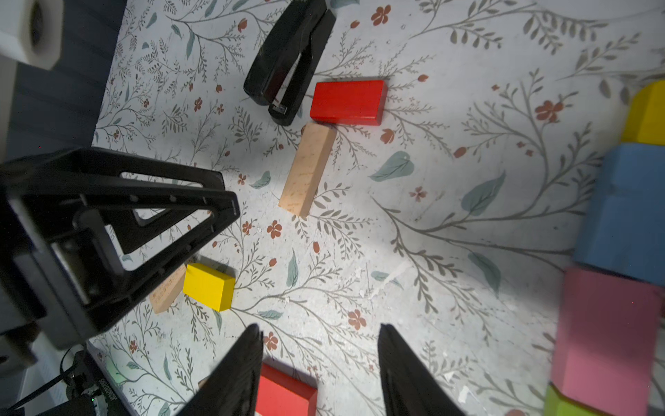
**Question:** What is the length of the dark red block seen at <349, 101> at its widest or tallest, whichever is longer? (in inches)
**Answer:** 2.4 inches, roughly.

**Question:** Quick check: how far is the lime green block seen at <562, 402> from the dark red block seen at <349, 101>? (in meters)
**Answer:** Best guess: 0.210 meters.

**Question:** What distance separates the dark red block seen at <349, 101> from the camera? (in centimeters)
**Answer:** 18.8 centimeters, roughly.

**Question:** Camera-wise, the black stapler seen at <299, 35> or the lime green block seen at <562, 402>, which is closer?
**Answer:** I'd say the lime green block.

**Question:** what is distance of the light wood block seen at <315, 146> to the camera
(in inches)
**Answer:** Roughly 7.8 inches.

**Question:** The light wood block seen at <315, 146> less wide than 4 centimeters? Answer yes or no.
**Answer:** Yes.

